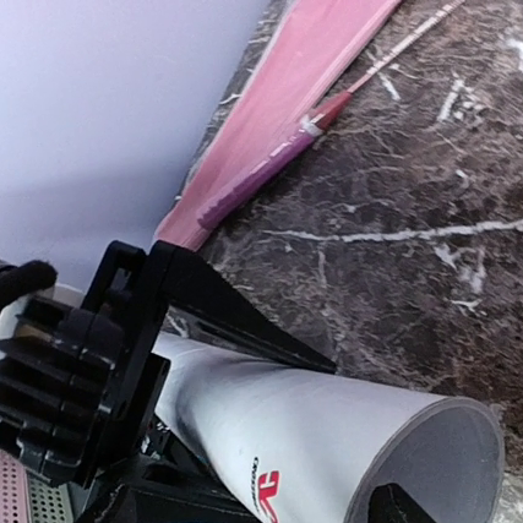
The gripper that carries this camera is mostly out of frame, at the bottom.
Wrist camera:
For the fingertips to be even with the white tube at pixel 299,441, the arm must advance 20 millimetres.
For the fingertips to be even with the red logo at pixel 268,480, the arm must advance 17 millimetres.
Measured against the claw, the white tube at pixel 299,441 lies right.
